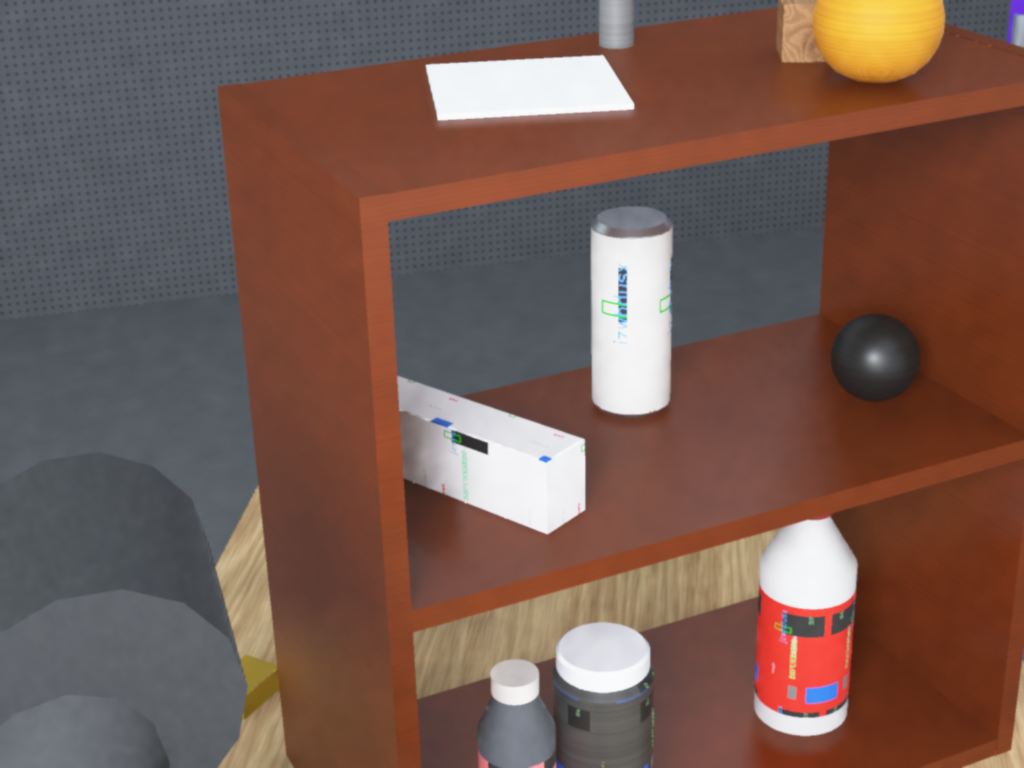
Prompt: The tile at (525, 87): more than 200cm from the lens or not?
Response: No

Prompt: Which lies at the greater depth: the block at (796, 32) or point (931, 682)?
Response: Point (931, 682)

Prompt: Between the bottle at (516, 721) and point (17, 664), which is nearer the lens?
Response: Point (17, 664)

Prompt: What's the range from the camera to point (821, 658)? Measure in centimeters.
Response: 117.1cm

